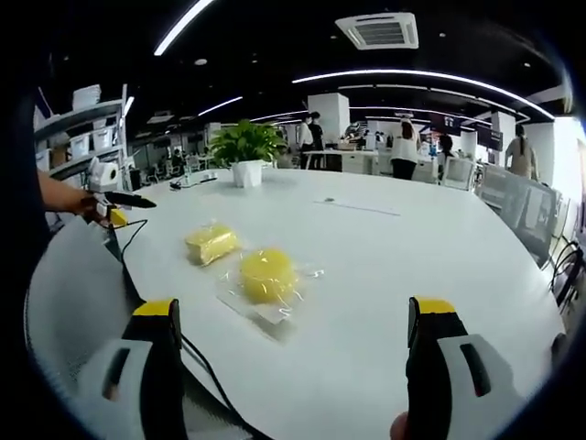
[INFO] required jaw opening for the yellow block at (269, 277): 7.5 cm
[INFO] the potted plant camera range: 79.8 cm
